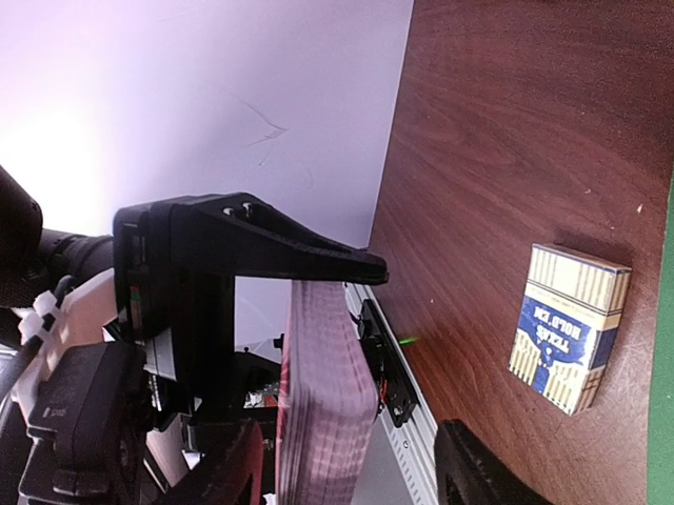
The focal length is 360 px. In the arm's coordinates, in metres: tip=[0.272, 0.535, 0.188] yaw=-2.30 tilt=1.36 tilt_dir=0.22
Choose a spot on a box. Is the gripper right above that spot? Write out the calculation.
Box: pixel (576, 289)
Spot straight below the gripper: (348, 441)
Gap right in the image ≈ -0.037 m, after correcting for the viewing angle (in raw pixels, the point is right of the landing spot)
Gap up in the image ≈ 0.045 m
Image right, in the arm's axes = (cos(yaw), sin(yaw)) = (cos(-2.30), sin(-2.30)) = (-0.666, -0.746)
Image up, in the arm's axes = (-sin(yaw), cos(yaw)) = (0.746, -0.666)
Move = gap right × image right + gap up × image up = -0.037 × (-0.666, -0.746) + 0.045 × (0.746, -0.666) = (0.058, -0.002) m
New position = tip + move = (0.272, 0.535) + (0.058, -0.002) = (0.330, 0.533) m
Distance to move = √(0.058² + (-0.002)²) = 0.058 m
Lined up (within 0.02 m)? 0.058 ≥ 0.02, so no
